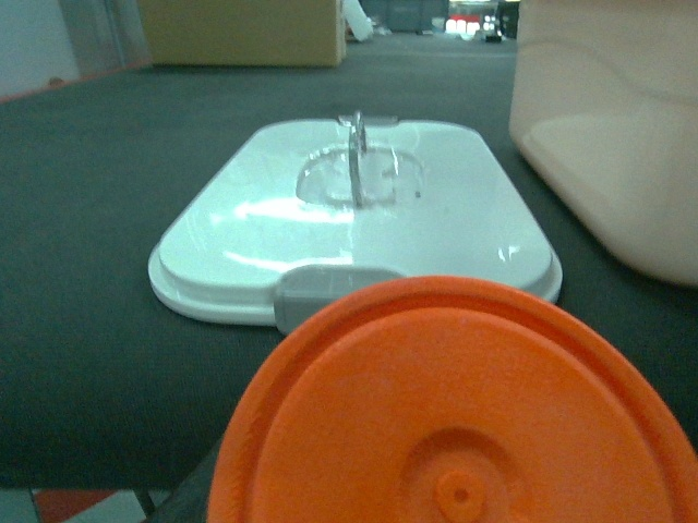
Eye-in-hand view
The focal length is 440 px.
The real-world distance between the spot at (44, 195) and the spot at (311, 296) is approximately 29.5 cm.
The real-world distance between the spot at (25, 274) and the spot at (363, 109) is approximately 49.2 cm.
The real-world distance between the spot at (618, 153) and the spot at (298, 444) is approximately 23.7 cm.
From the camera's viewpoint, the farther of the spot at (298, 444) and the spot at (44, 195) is the spot at (44, 195).
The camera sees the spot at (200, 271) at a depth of 22.9 cm.
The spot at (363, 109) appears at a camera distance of 63.8 cm.
